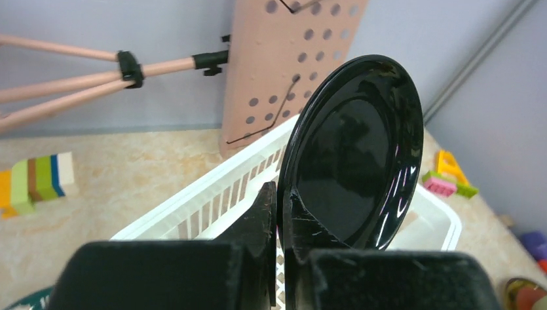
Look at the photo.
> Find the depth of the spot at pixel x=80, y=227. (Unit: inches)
Around 17.1 inches.
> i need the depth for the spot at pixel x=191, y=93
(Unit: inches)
Roughly 22.9 inches from the viewpoint.
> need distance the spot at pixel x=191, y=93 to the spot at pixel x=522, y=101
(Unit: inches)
Roughly 30.0 inches.
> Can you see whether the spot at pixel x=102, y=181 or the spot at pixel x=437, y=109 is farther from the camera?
It's the spot at pixel x=437, y=109.
